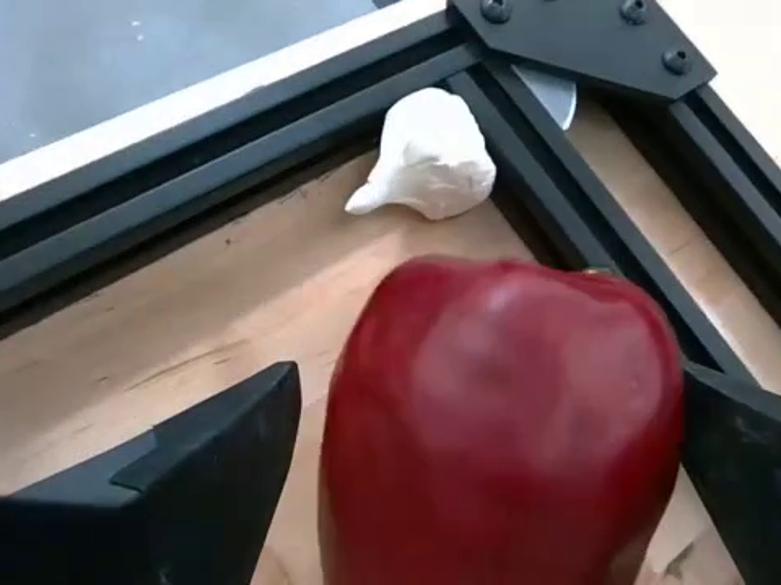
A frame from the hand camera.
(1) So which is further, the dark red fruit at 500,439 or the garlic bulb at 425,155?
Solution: the garlic bulb
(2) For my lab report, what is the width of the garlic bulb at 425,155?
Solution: ~3 centimeters
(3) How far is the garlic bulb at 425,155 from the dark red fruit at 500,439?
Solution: ~8 centimeters
